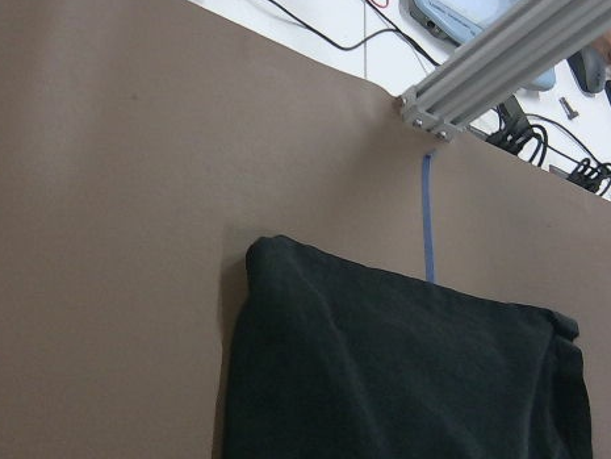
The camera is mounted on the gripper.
So which is further, the spot at pixel x=607, y=67 or the spot at pixel x=524, y=249? Use a full sentence.
For the spot at pixel x=607, y=67 versus the spot at pixel x=524, y=249, the deeper object is the spot at pixel x=607, y=67.
Give the depth of the spot at pixel x=563, y=103 relative to the camera. [mm] Use a full sentence.
The camera is separated from the spot at pixel x=563, y=103 by 1012 millimeters.
Does the spot at pixel x=124, y=170 appear deeper in the image than the spot at pixel x=318, y=134?
no
What's the range from the camera to the spot at pixel x=482, y=355? [mm] Use a full sentence.
The distance from the camera to the spot at pixel x=482, y=355 is 539 millimeters.
Say the depth of the spot at pixel x=481, y=201. [mm] Use a full sentence.
From the viewpoint of this photo, the spot at pixel x=481, y=201 is 626 millimeters away.
